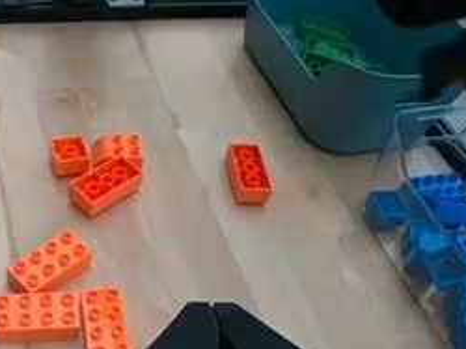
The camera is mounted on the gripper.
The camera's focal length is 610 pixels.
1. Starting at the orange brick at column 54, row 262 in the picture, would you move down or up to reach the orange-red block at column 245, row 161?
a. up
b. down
a
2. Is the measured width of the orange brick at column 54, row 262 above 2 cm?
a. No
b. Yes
b
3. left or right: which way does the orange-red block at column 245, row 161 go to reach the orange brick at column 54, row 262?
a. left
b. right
a
